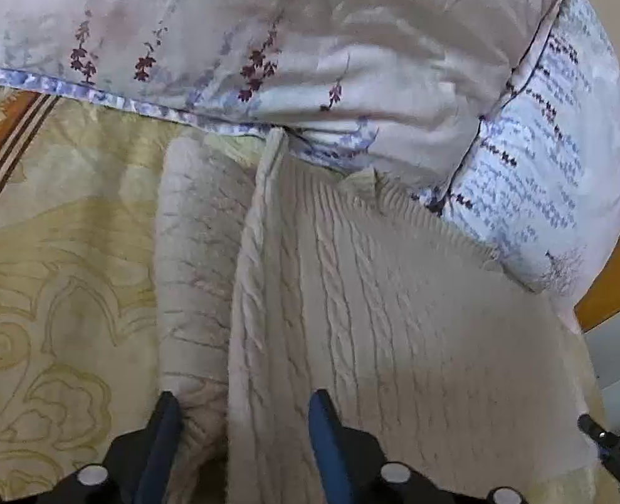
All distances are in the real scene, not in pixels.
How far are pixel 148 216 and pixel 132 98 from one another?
0.09 meters

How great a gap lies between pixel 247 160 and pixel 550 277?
1.374 feet

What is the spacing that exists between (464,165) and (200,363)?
339mm

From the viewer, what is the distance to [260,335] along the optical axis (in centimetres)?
14.3

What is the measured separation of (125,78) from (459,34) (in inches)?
9.51

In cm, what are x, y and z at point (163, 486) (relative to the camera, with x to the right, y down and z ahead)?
(-3.4, 5.6, 7.6)

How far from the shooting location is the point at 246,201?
0.632ft

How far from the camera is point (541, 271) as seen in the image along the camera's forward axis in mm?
429

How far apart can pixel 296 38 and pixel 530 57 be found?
0.888ft

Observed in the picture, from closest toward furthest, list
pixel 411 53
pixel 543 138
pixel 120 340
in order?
pixel 120 340
pixel 411 53
pixel 543 138

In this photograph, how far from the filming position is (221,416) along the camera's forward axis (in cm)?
12.4

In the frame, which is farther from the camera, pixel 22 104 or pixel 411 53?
pixel 411 53

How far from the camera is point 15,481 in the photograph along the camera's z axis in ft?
0.26

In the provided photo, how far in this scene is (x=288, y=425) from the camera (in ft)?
0.43

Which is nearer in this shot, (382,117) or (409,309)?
(409,309)

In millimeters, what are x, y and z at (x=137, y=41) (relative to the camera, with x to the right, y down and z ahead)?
(-88, -121, 175)

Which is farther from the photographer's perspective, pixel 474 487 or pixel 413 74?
pixel 413 74

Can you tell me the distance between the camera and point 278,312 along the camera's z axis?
0.16 m

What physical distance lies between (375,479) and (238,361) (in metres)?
0.07

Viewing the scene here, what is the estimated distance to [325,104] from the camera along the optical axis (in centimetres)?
24.6

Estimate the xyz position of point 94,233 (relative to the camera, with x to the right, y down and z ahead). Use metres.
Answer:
(-0.097, -0.011, 0.156)

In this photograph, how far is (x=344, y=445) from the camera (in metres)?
0.09

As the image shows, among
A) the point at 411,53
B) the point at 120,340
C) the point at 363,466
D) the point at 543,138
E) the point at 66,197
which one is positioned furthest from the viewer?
the point at 543,138
